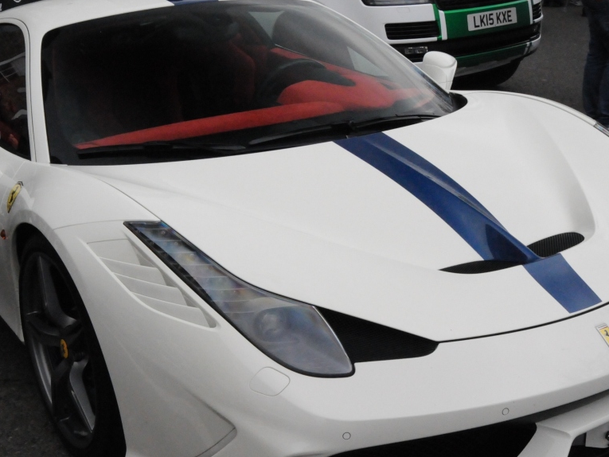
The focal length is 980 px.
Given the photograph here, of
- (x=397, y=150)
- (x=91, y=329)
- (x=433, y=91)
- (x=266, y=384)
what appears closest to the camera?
(x=266, y=384)

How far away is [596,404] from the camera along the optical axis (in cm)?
233

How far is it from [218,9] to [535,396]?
2.07m

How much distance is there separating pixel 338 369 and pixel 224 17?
1.84 metres

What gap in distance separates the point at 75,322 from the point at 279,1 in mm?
1682

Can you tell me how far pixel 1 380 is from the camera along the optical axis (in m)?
3.47

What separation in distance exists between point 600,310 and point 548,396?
325 millimetres

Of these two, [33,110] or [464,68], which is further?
[464,68]

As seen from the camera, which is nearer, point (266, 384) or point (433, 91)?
point (266, 384)

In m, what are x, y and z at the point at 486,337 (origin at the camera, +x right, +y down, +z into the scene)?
(0.42, 0.25, 2.27)

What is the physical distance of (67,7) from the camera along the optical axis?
3637 millimetres

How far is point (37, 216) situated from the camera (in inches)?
112

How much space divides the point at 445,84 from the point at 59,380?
194 cm

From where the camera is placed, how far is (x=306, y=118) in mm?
3215

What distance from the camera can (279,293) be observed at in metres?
2.32

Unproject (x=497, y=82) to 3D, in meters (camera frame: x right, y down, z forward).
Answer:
(1.50, -1.14, 7.57)

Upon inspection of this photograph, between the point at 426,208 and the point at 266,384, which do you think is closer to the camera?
the point at 266,384

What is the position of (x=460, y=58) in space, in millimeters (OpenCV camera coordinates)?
(1058, -1153, 6602)

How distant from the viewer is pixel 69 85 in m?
3.23

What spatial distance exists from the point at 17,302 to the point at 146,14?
114 centimetres

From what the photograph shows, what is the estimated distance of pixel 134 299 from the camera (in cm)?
243

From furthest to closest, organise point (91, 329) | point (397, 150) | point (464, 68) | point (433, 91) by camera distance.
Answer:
point (464, 68), point (433, 91), point (397, 150), point (91, 329)

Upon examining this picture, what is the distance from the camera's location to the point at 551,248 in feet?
8.65
